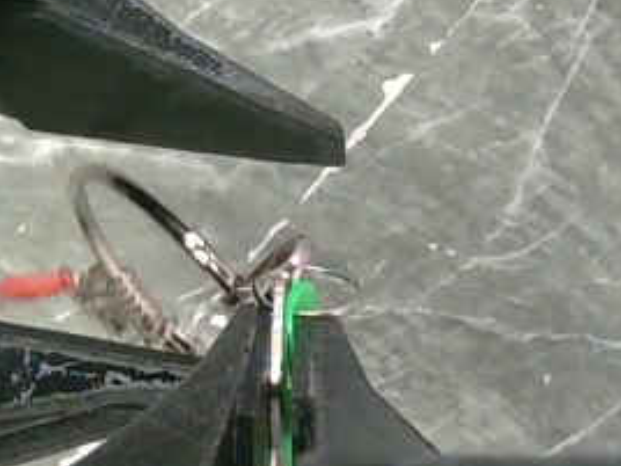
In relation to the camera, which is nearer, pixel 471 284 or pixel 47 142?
pixel 47 142

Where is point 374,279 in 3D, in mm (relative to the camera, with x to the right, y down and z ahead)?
(33, 24, 477)

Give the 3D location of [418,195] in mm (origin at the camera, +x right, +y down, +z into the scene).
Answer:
(58, -20, 494)

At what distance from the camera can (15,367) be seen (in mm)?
140

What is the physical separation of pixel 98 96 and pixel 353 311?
1.005 ft

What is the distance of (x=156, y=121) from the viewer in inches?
7.29

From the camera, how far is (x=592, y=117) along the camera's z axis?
53.1 cm

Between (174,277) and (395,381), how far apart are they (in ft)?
0.404

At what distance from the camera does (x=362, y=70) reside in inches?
19.83

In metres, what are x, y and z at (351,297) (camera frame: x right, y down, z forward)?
(0.021, 0.033, 0.471)

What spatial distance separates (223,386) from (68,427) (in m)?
0.076

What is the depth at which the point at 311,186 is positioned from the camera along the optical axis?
0.481 meters

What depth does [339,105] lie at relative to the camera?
1.628ft

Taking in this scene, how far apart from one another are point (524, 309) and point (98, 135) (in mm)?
343

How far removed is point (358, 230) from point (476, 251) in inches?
2.64

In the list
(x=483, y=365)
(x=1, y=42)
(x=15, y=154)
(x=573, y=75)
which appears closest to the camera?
(x=1, y=42)

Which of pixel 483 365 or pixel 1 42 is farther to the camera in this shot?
pixel 483 365

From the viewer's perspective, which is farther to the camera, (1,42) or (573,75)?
(573,75)

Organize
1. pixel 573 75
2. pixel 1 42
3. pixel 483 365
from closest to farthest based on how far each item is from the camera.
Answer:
1. pixel 1 42
2. pixel 483 365
3. pixel 573 75

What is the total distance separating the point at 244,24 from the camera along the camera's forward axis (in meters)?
0.494

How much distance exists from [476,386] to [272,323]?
35.3 centimetres

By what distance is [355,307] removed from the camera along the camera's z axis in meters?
0.471

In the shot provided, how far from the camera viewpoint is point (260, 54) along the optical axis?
0.492 metres
